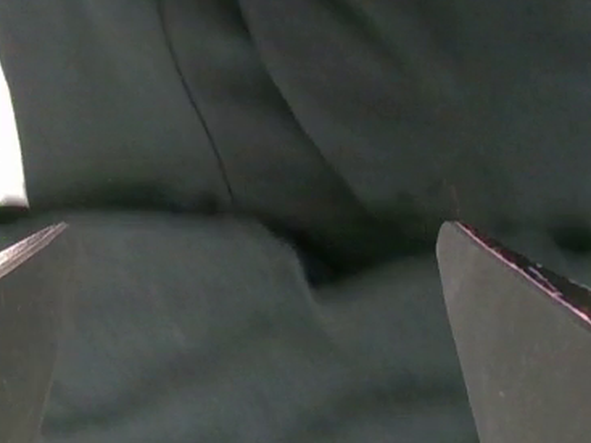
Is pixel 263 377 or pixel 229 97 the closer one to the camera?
pixel 229 97

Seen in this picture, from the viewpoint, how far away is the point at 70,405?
1.075 feet

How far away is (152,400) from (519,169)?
0.203 metres

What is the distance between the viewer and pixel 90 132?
0.259 metres

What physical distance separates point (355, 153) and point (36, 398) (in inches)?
5.84

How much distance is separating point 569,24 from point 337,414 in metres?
0.189

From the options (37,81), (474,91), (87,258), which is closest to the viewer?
(474,91)

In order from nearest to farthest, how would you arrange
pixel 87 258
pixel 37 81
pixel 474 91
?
pixel 474 91
pixel 37 81
pixel 87 258

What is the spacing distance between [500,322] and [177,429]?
23.7cm

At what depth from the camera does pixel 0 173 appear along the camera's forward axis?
0.280 meters

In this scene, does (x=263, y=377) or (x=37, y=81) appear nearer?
(x=37, y=81)

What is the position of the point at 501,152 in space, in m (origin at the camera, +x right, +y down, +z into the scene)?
(0.074, -0.025, 0.229)

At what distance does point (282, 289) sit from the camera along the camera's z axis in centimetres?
27.4

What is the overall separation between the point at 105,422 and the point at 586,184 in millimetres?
253

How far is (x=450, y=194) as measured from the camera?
0.238 m

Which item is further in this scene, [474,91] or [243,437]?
[243,437]

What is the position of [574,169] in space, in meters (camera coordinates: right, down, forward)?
(0.099, -0.019, 0.227)

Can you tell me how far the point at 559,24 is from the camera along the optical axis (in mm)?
210

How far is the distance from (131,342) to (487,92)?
0.196 meters

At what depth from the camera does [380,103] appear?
23.0 cm

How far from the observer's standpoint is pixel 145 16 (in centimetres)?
23.3

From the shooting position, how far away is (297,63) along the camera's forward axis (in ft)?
0.752

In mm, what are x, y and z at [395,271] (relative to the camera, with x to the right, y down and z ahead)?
(40, 20, 258)
